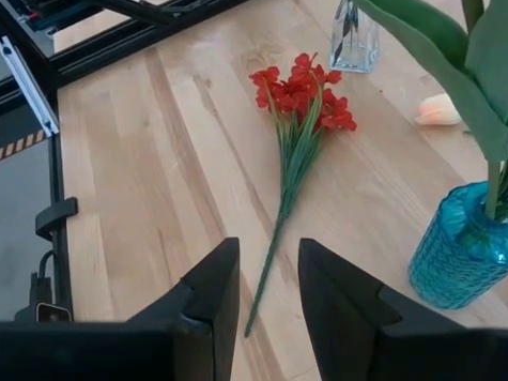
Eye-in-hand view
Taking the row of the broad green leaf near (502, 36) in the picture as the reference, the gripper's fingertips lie below it.
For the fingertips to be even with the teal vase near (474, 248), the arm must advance 8 cm.
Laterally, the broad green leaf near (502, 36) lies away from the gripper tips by 6 cm right.
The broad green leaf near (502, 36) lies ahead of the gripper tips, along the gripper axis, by 1 cm.
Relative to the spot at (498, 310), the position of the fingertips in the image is higher.
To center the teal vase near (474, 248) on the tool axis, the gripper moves 12 cm right and 4 cm down.
